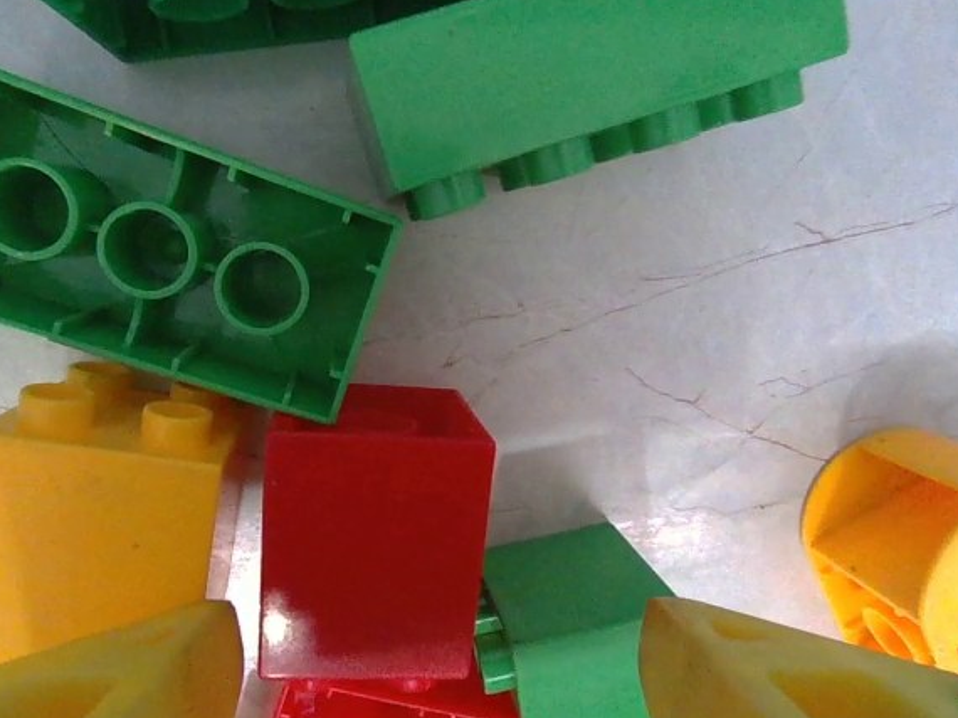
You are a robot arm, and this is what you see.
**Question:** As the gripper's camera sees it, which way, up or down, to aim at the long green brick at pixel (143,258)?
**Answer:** up

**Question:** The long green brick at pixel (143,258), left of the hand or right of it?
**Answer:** left

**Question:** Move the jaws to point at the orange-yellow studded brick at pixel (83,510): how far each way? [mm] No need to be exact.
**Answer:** left by 47 mm; up by 20 mm

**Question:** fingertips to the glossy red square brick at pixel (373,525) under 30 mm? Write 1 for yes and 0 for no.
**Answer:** 1

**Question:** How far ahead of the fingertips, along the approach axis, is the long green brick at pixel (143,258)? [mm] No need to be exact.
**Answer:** 32 mm

